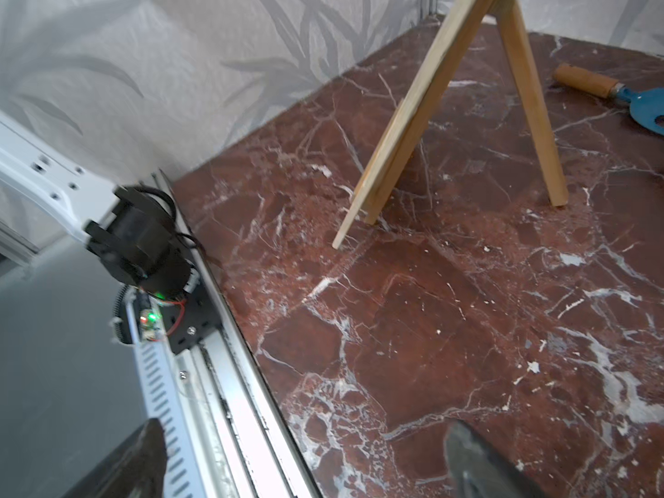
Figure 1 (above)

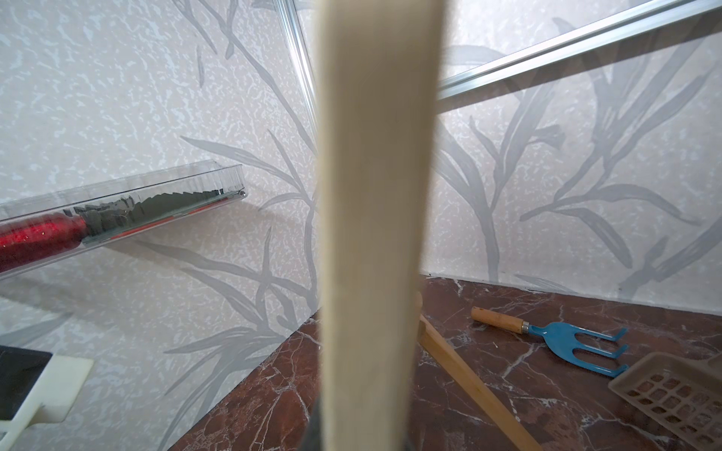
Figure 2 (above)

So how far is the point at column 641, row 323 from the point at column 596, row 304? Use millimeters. 54 mm
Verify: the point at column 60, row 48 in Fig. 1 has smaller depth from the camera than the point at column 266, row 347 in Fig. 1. No
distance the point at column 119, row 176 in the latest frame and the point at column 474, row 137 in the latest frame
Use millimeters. 638 mm
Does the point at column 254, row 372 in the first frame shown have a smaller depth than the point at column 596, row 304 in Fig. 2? Yes
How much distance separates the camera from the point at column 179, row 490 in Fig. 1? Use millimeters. 282 mm
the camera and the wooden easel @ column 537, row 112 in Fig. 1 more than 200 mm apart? Yes
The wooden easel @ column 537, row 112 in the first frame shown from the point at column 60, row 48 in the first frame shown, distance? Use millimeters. 658 mm
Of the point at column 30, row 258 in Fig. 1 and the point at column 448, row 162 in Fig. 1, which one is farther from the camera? The point at column 30, row 258 in Fig. 1
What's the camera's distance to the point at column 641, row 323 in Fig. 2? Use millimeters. 375 mm
